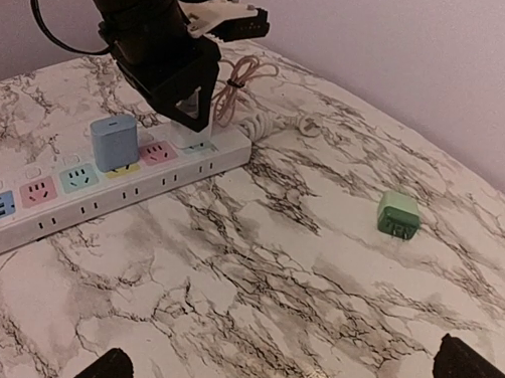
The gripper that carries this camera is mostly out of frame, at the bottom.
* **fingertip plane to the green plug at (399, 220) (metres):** 0.232
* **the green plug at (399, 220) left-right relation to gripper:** right
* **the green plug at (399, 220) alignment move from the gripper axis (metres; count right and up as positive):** (0.126, -0.084)
